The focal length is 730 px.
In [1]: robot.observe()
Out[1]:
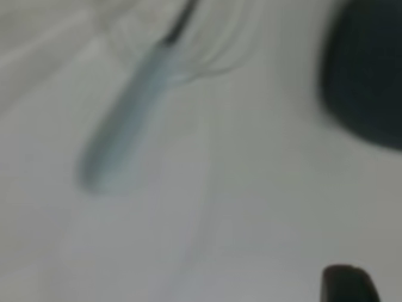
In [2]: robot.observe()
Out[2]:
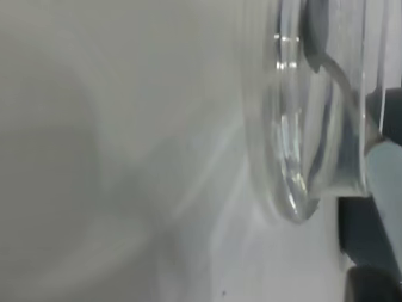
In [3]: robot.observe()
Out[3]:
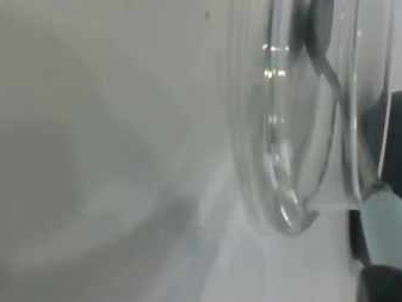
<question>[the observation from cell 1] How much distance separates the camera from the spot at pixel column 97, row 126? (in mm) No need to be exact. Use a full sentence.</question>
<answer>The camera sees the spot at pixel column 97, row 126 at a depth of 270 mm.</answer>
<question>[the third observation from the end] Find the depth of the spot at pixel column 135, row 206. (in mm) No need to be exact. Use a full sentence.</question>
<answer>The distance between the camera and the spot at pixel column 135, row 206 comes out to 303 mm.</answer>
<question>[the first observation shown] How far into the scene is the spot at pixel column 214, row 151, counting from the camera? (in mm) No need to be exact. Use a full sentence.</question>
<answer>The spot at pixel column 214, row 151 sits 338 mm from the camera.</answer>
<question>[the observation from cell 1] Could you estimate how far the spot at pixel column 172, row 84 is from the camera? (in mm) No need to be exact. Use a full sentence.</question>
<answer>The spot at pixel column 172, row 84 appears at a camera distance of 298 mm.</answer>
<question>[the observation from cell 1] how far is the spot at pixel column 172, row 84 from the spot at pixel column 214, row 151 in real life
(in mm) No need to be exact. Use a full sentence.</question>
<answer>The vector from the spot at pixel column 214, row 151 to the spot at pixel column 172, row 84 has a length of 52 mm.</answer>
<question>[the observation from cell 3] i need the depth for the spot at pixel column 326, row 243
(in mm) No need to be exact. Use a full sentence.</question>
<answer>The camera is separated from the spot at pixel column 326, row 243 by 277 mm.</answer>
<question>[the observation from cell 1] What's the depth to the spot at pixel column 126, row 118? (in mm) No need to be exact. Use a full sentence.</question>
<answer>The depth of the spot at pixel column 126, row 118 is 282 mm.</answer>
